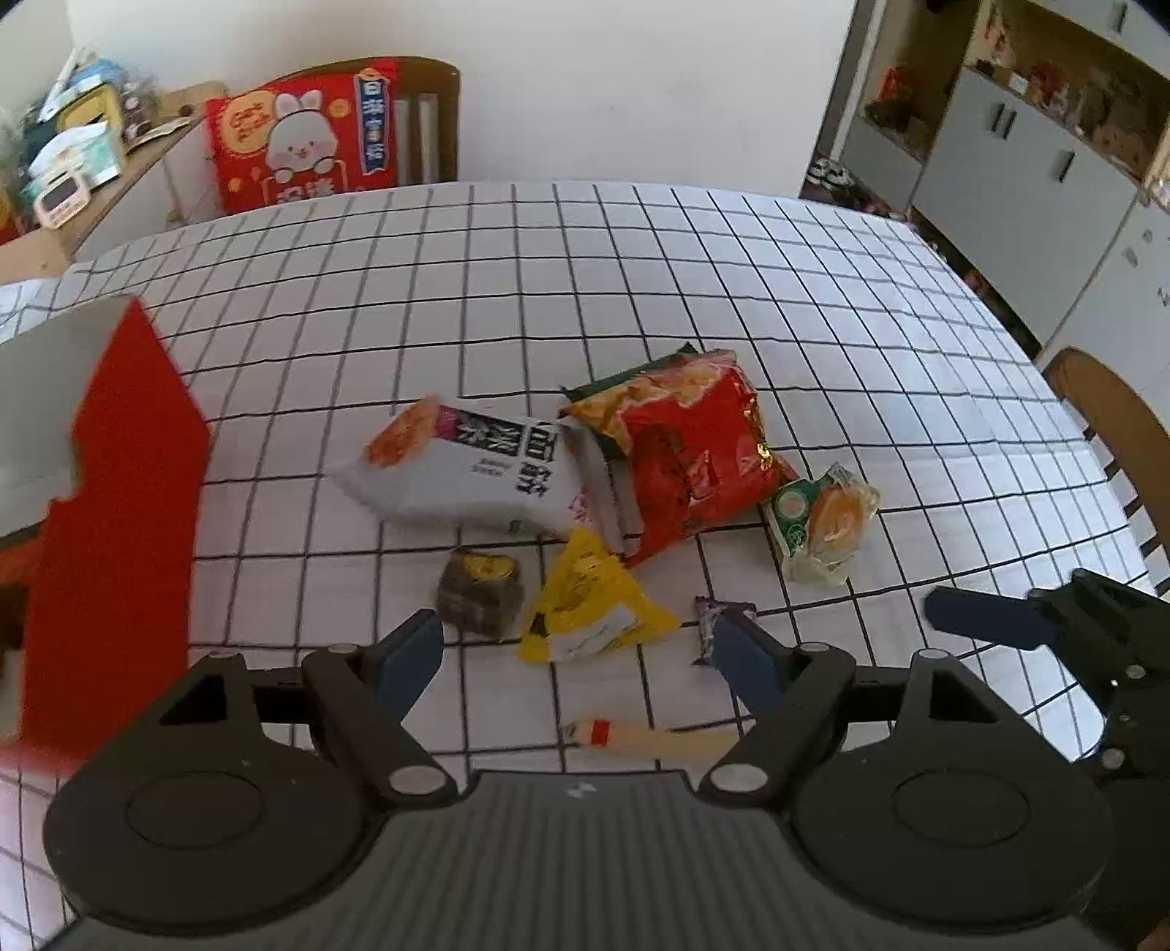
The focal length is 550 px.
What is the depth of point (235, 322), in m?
0.324
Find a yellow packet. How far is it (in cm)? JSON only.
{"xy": [593, 608], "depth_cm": 19.4}
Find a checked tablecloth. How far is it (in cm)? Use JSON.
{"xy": [732, 279], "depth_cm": 38.5}
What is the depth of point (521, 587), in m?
0.225
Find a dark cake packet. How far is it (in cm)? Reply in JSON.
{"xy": [480, 589], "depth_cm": 20.5}
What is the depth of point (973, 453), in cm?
31.0
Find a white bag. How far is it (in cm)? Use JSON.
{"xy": [469, 476], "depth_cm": 23.1}
